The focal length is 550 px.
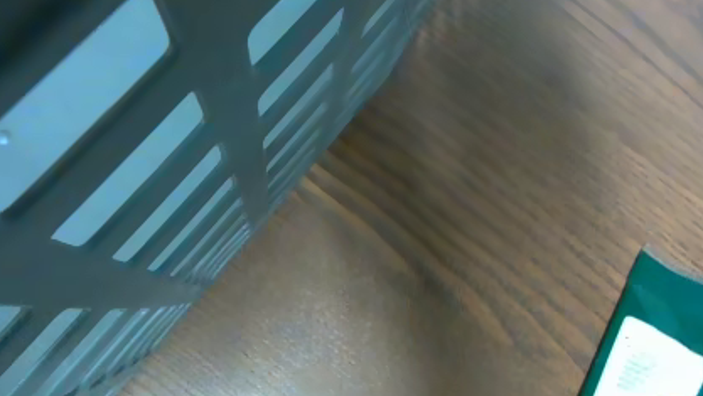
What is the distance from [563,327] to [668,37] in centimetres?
20.0

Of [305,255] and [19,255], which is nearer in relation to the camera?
[19,255]

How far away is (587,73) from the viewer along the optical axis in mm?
325

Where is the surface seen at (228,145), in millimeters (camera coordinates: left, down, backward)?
(22, -9, -103)

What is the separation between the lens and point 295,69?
107mm

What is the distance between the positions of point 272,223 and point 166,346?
7.9 centimetres

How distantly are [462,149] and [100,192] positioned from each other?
254mm

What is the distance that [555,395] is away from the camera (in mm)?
276

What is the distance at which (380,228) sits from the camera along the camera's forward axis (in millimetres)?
293

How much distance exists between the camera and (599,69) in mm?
326

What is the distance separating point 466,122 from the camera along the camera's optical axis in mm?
311

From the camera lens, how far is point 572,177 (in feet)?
1.009

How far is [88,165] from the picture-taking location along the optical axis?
0.064 m

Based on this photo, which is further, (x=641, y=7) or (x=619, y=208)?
(x=641, y=7)

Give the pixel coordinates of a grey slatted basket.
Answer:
(117, 103)

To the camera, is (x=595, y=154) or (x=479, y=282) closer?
(x=479, y=282)

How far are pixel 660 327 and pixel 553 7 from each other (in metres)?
0.201

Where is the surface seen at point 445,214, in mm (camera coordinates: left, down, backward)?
(-52, 9, -297)
